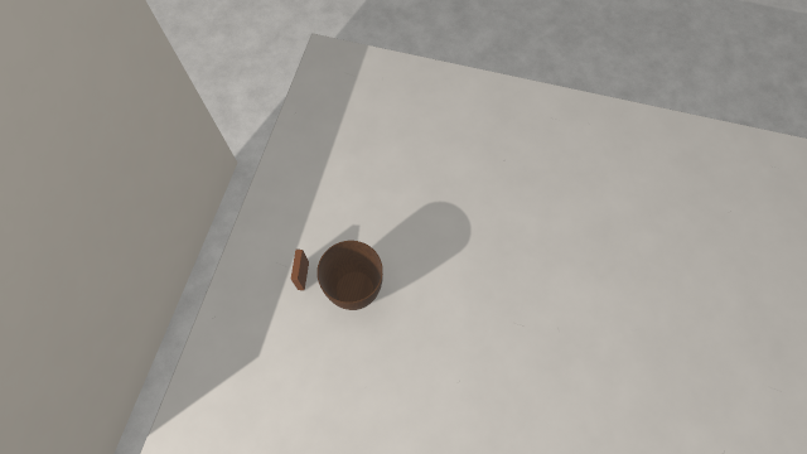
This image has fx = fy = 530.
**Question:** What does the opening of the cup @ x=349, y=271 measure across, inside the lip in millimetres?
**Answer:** 77

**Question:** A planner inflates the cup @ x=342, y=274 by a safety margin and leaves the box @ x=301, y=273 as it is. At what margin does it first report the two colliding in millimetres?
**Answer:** 30

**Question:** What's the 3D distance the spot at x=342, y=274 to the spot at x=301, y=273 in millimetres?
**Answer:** 58

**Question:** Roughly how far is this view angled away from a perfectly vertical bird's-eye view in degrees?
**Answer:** 22

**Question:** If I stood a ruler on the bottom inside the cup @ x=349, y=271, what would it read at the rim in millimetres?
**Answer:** 83

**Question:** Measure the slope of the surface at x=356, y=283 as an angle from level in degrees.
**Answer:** 0

